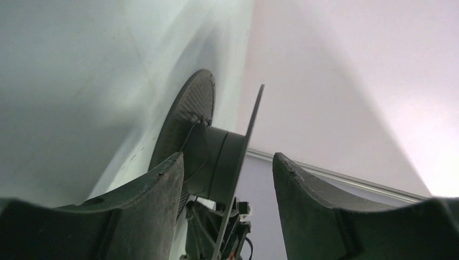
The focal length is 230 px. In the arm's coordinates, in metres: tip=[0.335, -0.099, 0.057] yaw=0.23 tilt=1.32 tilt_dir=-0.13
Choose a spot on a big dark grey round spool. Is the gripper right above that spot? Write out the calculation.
Big dark grey round spool: pixel (191, 108)
Going straight down, the gripper lands at: (145, 137)
Gap right in the picture ≈ 0.054 m
Gap up in the picture ≈ -0.062 m, after correcting for the viewing angle (in raw pixels, the point is above the landing spot)
Picture right, in the arm's axes = (cos(yaw), sin(yaw)) = (cos(0.23), sin(0.23)) = (0.974, 0.228)
Picture up, in the arm's axes = (-sin(yaw), cos(yaw)) = (-0.228, 0.974)
Move = gap right × picture right + gap up × picture up = 0.054 × (0.974, 0.228) + (-0.062) × (-0.228, 0.974) = (0.067, -0.048) m
Target = tip + move = (0.335, -0.099) + (0.067, -0.048) = (0.402, -0.147) m
Distance to move = √(0.067² + (-0.048)²) = 0.082 m
Lined up (within 0.02 m)? 0.082 ≥ 0.02, so no
